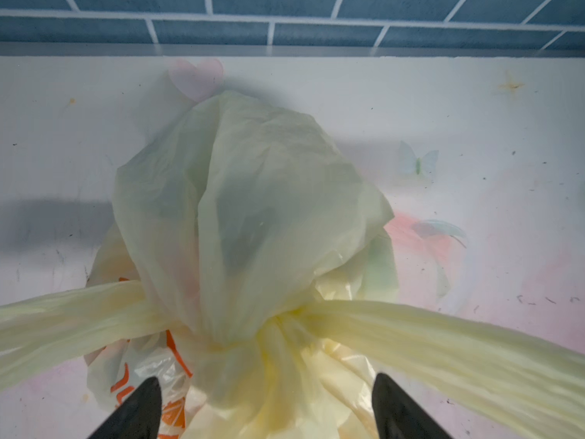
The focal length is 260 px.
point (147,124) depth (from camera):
24 cm.
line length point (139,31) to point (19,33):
11 cm.
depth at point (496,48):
35 cm.
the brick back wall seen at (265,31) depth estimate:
27 cm.
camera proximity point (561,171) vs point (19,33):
Point (19,33).
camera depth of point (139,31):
25 cm.
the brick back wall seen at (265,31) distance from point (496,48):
28 cm.
